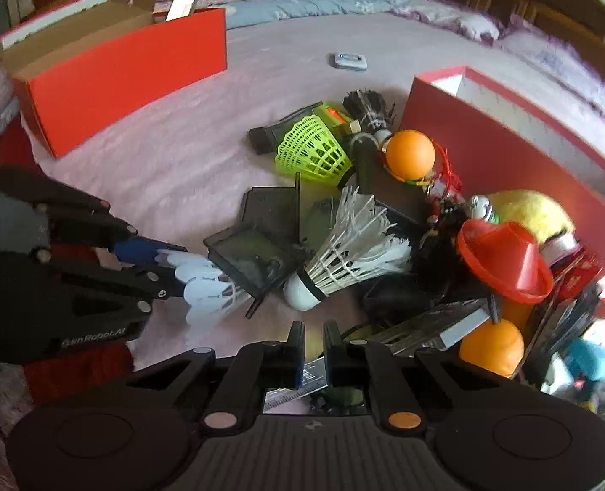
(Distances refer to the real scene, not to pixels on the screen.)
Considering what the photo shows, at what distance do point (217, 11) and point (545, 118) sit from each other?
513 millimetres

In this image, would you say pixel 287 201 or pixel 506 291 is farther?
pixel 287 201

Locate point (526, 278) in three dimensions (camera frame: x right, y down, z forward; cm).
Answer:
(12.9, 1.8, 14.7)

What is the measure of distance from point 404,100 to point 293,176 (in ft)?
0.903

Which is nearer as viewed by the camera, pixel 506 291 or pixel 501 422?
pixel 501 422

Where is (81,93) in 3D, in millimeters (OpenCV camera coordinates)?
(-286, -198, 295)

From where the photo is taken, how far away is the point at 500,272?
0.152 metres

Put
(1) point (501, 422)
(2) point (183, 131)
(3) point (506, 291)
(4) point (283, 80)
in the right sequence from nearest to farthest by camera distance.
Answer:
(1) point (501, 422), (3) point (506, 291), (2) point (183, 131), (4) point (283, 80)

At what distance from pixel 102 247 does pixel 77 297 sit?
67mm

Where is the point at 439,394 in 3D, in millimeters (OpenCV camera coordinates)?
(32, 35, 63)

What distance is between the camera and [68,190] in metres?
0.153

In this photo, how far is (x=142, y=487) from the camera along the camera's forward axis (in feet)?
0.110

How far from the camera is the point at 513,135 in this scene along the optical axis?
22.4cm

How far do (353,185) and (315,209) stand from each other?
3.8 centimetres

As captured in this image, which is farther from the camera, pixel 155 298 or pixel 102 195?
pixel 102 195

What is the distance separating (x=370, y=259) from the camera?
0.600 ft

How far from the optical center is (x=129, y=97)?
36.5 centimetres

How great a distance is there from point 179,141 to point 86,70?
0.174 meters

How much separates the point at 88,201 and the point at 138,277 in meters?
0.067

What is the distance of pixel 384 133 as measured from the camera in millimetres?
322

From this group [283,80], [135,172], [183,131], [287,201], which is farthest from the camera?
[283,80]

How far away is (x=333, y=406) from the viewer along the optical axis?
0.494 ft

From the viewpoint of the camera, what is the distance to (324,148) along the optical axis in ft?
0.870
